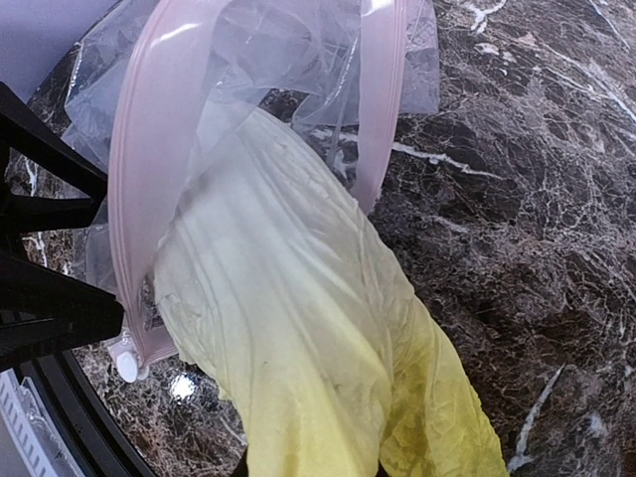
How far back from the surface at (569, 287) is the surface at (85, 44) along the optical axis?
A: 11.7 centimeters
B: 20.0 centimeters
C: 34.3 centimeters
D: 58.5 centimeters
B: 20.0 centimeters
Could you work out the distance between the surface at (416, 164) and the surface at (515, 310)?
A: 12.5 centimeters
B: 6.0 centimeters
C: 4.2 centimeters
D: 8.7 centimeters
D: 8.7 centimeters
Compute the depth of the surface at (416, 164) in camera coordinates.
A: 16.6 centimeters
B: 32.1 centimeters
A: 16.6 centimeters
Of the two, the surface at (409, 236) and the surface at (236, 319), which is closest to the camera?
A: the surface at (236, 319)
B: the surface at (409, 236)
A: the surface at (236, 319)
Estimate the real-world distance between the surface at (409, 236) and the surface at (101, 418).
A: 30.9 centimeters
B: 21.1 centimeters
B: 21.1 centimeters
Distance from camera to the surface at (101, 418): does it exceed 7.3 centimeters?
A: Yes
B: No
A: Yes
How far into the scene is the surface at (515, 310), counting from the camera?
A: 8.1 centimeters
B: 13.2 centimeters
B: 13.2 centimeters
